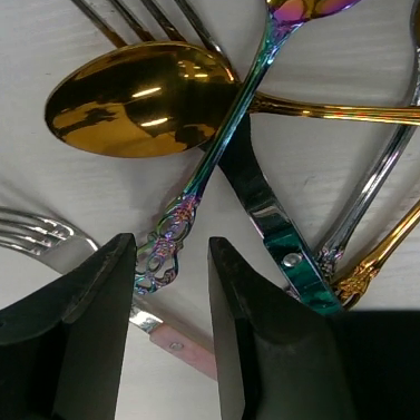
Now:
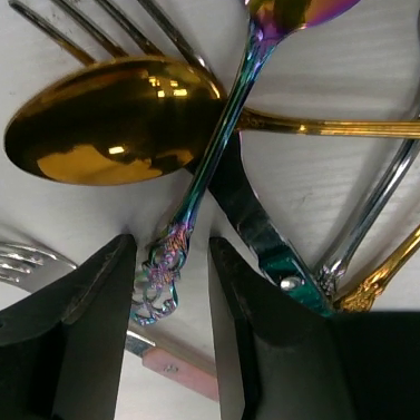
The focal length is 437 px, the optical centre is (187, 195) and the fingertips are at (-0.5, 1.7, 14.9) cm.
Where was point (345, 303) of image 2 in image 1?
[343, 284]
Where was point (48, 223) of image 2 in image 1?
[70, 198]
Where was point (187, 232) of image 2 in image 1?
[195, 203]
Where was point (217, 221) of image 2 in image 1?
[225, 196]
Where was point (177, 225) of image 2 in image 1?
[186, 197]
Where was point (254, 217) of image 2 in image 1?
[261, 195]
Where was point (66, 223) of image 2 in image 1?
[86, 198]
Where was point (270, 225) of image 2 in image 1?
[275, 205]
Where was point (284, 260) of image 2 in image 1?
[287, 236]
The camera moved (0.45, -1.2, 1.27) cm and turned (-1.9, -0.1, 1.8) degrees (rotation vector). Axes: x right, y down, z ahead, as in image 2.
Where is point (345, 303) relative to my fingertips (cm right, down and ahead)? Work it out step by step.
Match in image 1: (343, 284)
Lens distortion: small
Without the rotation = (343, 284) rotated by (1.9, 0.1, -1.8) degrees = (345, 264)
Shift in y = 264 − 303 = -39 px
Pixels from centre = 264 − 195 = 69 px
Depth = (focal length × move down − pixels from centre × move ahead) ÷ shift = (437 × (-1.2) − 69 × 1.27) ÷ (-39) = (-524.4 − 87.63) ÷ (-39) = -612.03 ÷ (-39) = 15.7 cm
Right of the camera = (x − centre x) × depth ÷ focal length = (345 − 187) × 15.7 ÷ 437 = 5.7 cm
Down from the camera = (y − centre y) × depth ÷ focal length = (303 − 195) × 15.7 ÷ 437 = 3.9 cm
Offset = (right, down, depth) − fingertips = (5.7, 3.9, 15.7) − (-0.5, 1.7, 14.9) = (6.2, 2.2, 0.8) cm
If I closed now, would that point be between the fingertips? no
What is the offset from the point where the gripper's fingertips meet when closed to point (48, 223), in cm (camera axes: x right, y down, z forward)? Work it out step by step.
Match in image 1: (70, 198)
Lens distortion: small
Without the rotation = (70, 198) rotated by (1.9, 0.1, -1.8) degrees = (71, 187)
Shift in y = 187 − 223 = -36 px
Pixels from centre = 187 − 195 = -8 px
Depth = (focal length × move down − pixels from centre × move ahead) ÷ shift = (437 × (-1.2) − (-8) × 1.27) ÷ (-36) = (-524.4 − (-10.16)) ÷ (-36) = -514.24 ÷ (-36) = 14.3 cm
Right of the camera = (x − centre x) × depth ÷ focal length = (48 − 187) × 14.3 ÷ 437 = -4.5 cm
Down from the camera = (y − centre y) × depth ÷ focal length = (223 − 195) × 14.3 ÷ 437 = 0.9 cm
Offset = (right, down, depth) − fingertips = (-4.5, 0.9, 14.3) − (-0.5, 1.7, 14.9) = (-4.0, -0.8, -0.6) cm
If I closed now, would that point be between the fingertips? maybe
